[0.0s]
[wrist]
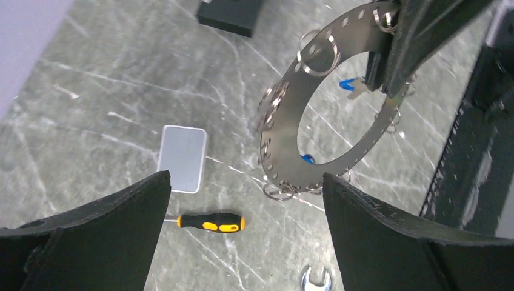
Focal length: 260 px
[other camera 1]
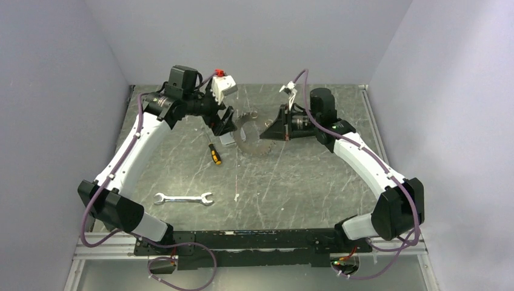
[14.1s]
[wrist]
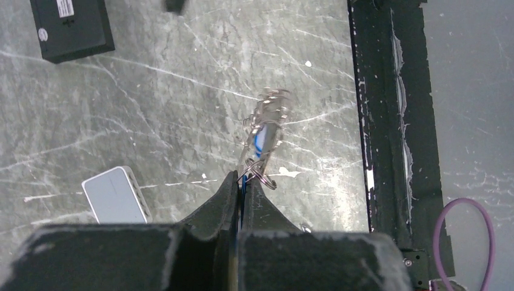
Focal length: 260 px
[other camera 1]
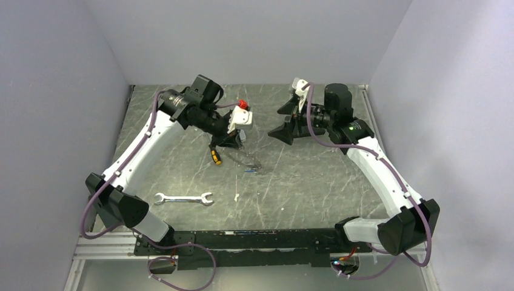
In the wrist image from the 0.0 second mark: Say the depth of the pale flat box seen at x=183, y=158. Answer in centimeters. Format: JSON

{"answer_cm": 41.3}

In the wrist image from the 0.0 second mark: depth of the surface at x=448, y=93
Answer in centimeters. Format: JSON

{"answer_cm": 45.5}

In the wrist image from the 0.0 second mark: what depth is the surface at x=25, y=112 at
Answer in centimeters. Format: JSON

{"answer_cm": 44.4}

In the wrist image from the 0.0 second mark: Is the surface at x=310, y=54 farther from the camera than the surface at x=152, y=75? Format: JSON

{"answer": false}

